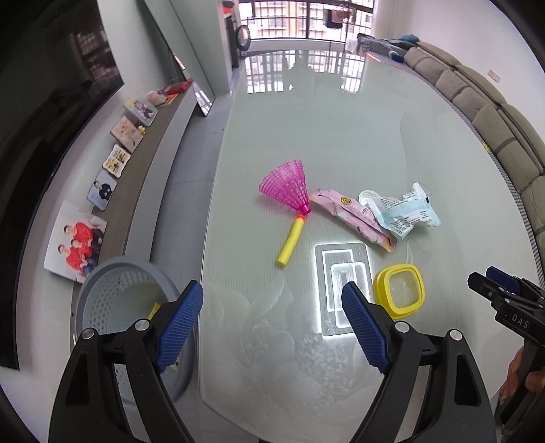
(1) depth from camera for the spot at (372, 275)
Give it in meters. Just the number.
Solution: 0.240
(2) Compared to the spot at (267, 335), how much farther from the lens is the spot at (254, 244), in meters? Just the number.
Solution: 0.052
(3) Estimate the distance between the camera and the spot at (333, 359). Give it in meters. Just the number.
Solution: 0.197
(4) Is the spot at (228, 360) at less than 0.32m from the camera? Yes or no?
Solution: Yes
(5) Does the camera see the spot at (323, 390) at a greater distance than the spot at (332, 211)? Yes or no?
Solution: No
